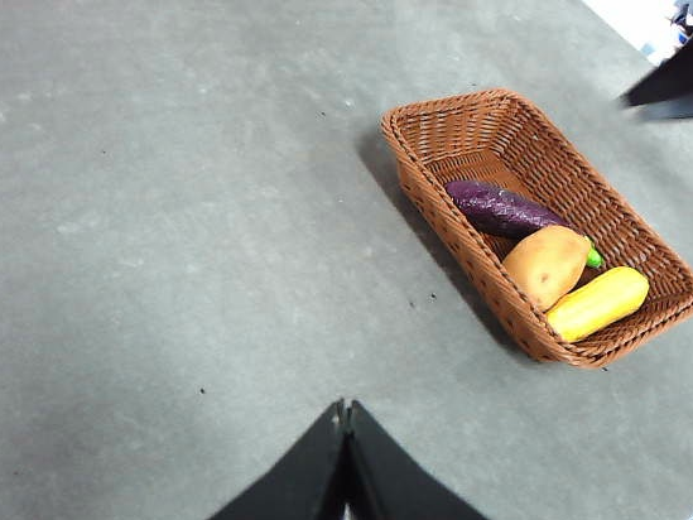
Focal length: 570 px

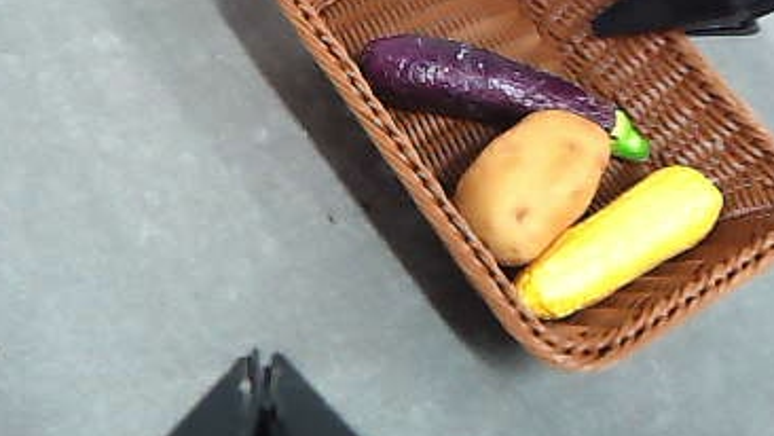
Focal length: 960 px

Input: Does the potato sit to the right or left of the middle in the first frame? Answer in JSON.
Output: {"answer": "right"}
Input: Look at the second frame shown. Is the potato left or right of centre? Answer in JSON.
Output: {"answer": "right"}
